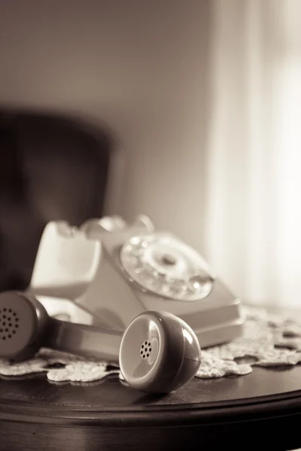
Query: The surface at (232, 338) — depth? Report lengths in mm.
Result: 962
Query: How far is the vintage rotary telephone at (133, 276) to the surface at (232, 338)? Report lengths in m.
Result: 0.12
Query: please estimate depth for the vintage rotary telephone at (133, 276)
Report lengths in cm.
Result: 96
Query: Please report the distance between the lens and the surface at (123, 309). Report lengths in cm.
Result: 92
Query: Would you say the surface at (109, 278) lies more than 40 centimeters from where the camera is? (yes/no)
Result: yes
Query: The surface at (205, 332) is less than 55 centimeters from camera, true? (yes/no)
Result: no
